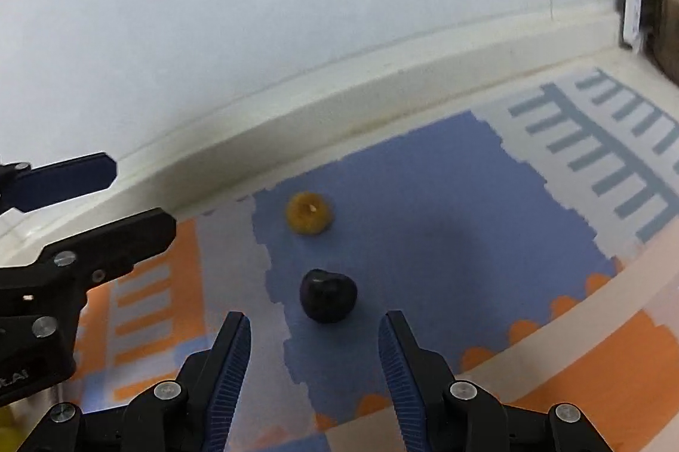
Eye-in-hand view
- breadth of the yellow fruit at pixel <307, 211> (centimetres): 2.9
